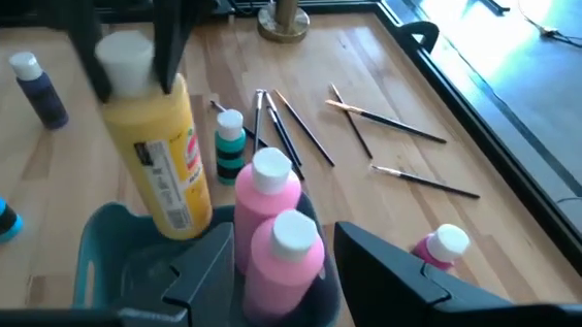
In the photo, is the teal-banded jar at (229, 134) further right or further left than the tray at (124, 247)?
Right
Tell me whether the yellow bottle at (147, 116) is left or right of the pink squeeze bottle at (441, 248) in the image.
Left
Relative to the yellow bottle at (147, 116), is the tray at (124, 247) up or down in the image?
Down
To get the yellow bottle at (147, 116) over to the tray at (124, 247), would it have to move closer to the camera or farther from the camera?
Farther
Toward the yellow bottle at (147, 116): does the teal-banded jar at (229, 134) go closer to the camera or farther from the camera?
Closer
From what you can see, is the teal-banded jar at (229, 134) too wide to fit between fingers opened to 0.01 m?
Yes
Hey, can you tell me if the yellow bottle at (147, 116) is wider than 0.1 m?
No
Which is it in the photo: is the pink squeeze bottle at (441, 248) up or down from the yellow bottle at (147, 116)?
Down
